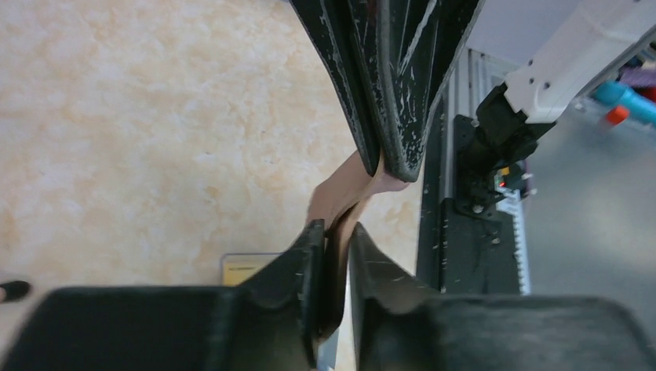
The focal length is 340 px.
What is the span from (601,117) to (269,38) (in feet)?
2.315

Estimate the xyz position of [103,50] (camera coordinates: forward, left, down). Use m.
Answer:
(0.495, 0.326, -0.197)

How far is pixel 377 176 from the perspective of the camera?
0.398 feet

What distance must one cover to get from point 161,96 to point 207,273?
0.867 ft

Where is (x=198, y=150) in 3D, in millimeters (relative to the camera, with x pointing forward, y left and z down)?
(451, 172, -47)

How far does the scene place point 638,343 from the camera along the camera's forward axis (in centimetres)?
3.0

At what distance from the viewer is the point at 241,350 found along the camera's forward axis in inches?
1.47

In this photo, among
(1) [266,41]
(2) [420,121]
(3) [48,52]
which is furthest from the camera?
(1) [266,41]

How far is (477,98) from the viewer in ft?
2.100

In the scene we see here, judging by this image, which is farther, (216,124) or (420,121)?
(216,124)

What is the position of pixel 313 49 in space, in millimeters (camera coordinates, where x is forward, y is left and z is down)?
(602, 26, -241)

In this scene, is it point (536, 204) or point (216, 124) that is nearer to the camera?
point (216, 124)

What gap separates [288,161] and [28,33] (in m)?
0.406

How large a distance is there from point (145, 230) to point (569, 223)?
0.616 metres

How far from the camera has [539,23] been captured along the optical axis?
2.105 feet

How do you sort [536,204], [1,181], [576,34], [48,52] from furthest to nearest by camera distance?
[536,204], [48,52], [1,181], [576,34]

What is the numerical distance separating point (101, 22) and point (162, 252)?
389mm

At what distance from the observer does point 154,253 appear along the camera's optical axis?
376 mm

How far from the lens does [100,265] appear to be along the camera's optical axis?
35.7 centimetres

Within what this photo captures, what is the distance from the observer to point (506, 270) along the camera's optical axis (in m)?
0.461

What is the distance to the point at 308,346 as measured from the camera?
0.076m

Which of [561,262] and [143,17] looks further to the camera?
[143,17]

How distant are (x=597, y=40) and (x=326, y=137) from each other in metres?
0.333
